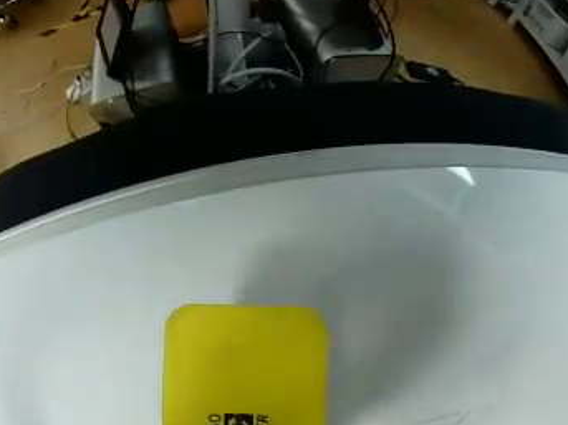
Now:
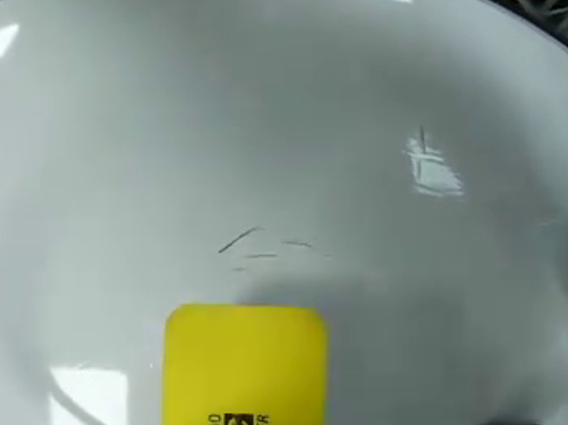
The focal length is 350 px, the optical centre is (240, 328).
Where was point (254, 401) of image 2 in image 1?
moved
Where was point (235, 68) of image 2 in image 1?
out of view
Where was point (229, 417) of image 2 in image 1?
moved
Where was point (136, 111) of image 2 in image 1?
out of view
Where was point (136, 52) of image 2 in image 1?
out of view
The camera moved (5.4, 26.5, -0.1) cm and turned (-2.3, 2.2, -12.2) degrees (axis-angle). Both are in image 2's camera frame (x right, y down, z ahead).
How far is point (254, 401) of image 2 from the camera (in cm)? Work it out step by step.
In image 1: it moved, so can't triangulate
Depth ≈ 9.2 cm
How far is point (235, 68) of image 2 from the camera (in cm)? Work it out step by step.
In image 1: out of view, so can't triangulate
Depth ≈ 16.2 cm
